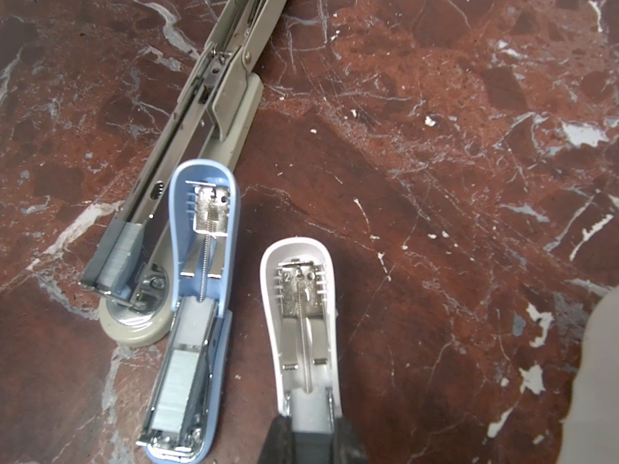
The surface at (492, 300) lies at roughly 15.0 cm from the camera.
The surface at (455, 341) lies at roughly 14.5 cm from the camera.
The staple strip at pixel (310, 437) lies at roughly 9.1 cm from the camera.
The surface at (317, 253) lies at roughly 12.9 cm from the camera.
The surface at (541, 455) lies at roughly 12.7 cm from the camera.
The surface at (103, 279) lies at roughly 12.9 cm from the camera.
